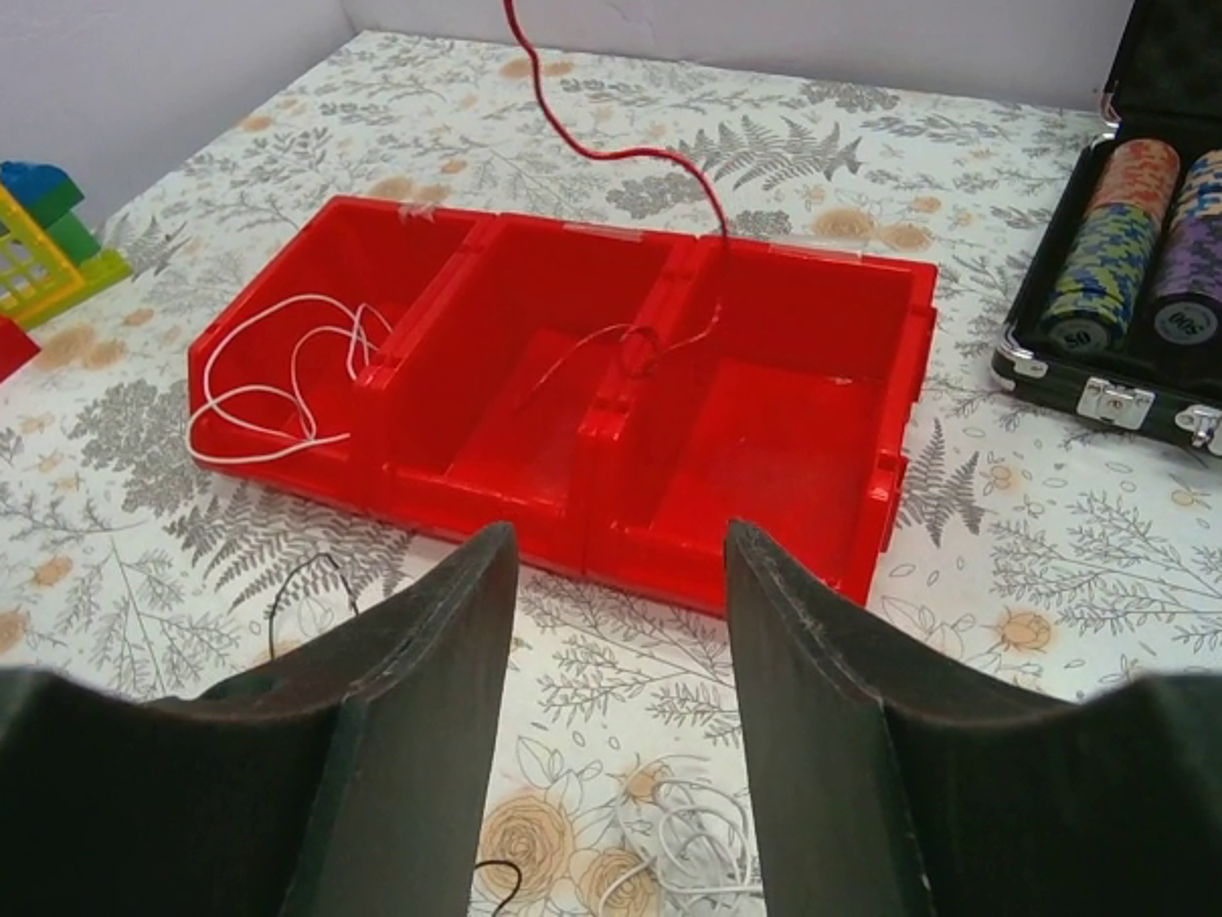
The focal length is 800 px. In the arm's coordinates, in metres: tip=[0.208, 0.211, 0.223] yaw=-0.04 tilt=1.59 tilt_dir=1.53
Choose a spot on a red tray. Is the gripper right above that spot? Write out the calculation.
Red tray: pixel (622, 466)
Where the gripper would land: (714, 840)
Error right in the picture ≈ -0.025 m
Error up in the picture ≈ 0.133 m
Picture right, in the arm's axes = (cos(yaw), sin(yaw)) = (cos(-0.04), sin(-0.04)) = (0.999, -0.040)
Picture up, in the arm's axes = (-sin(yaw), cos(yaw)) = (0.040, 0.999)
Move = error right × picture right + error up × picture up = -0.025 × (0.999, -0.040) + 0.133 × (0.040, 0.999) = (-0.020, 0.134) m
Target = tip + move = (0.208, 0.211) + (-0.020, 0.134) = (0.188, 0.345) m
Length of the move = √((-0.020)² + 0.134²) = 0.135 m
Lined up (within 0.02 m)? 0.135 ≥ 0.02, so no
